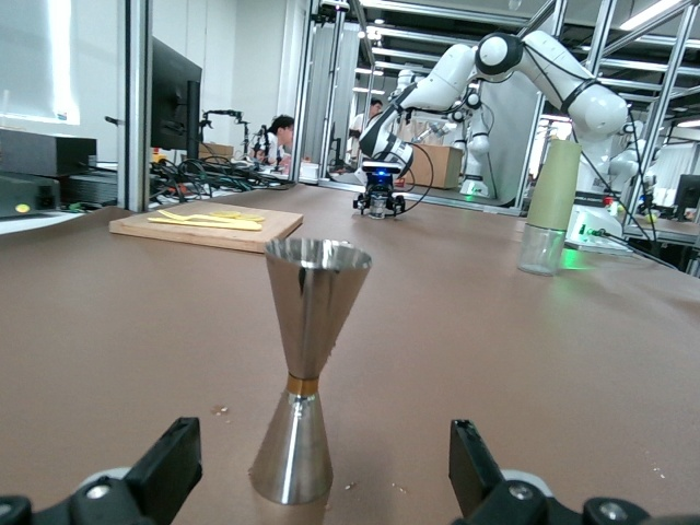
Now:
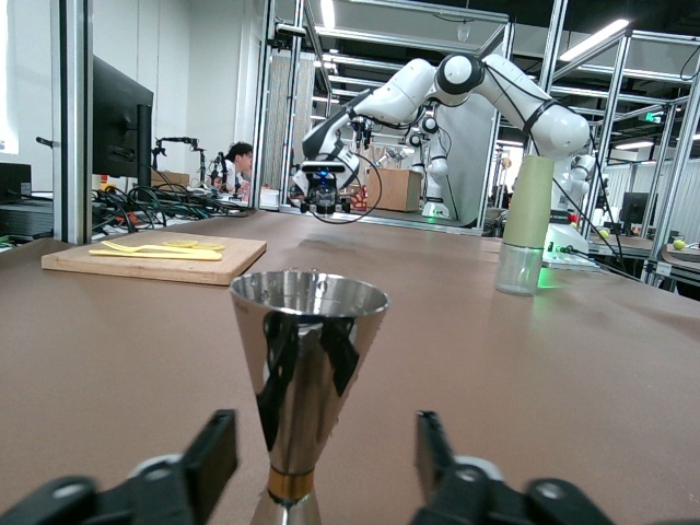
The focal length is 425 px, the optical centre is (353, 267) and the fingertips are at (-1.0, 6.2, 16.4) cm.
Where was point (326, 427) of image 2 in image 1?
[328, 348]
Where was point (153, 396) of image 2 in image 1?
[204, 337]
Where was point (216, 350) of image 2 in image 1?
[254, 306]
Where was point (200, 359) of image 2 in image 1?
[241, 312]
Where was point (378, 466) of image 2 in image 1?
[384, 401]
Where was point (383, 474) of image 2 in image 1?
[387, 406]
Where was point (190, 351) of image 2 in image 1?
[233, 305]
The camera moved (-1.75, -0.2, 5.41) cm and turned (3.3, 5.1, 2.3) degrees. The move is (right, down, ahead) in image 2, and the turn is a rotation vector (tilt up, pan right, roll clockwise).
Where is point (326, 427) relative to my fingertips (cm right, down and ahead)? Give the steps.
Same point in image 1: (328, 348)
Lens distortion: small
Corrected for the turn = (328, 348) rotated by (-3.3, -5.1, -2.3) degrees = (293, 376)
Parallax in y = 376 - 427 = -51 px
Pixels from centre = 376 - 267 = 109 px
Depth = (focal length * move down - pixels from centre * move ahead) / parallax = (425 * (-0.2) - 109 * 5.41) / (-51) = (-85 - 589.69) / (-51) = -674.69 / (-51) = 13.2 cm
Right of the camera = (x - centre x) * depth / focal length = (326 - 353) * 13.2 / 425 = -0.8 cm
Down from the camera = (y - centre y) * depth / focal length = (427 - 267) * 13.2 / 425 = 5.0 cm
Offset = (right, down, depth) - fingertips = (-0.8, 5.0, 13.2) - (-1.0, 6.2, 16.4) = (0.2, -1.2, -3.2) cm
Between the fingers? maybe
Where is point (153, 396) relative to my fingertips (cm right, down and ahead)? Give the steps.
Same point in image 1: (204, 337)
Lens distortion: small
Corrected for the turn = (204, 337) rotated by (-3.3, -5.1, -2.3) degrees = (162, 372)
Parallax in y = 372 - 396 = -24 px
Pixels from centre = 372 - 267 = 105 px
Depth = (focal length * move down - pixels from centre * move ahead) / parallax = (425 * (-0.2) - 105 * 5.41) / (-24) = (-85 - 568.05) / (-24) = -653.05 / (-24) = 27.2 cm
Right of the camera ~ -12.9 cm
Down from the camera ~ 8.4 cm
Offset = (right, down, depth) - fingertips = (-12.9, 8.4, 27.2) - (-1.0, 6.2, 16.4) = (-11.9, 2.2, 10.8) cm
Between the fingers? no
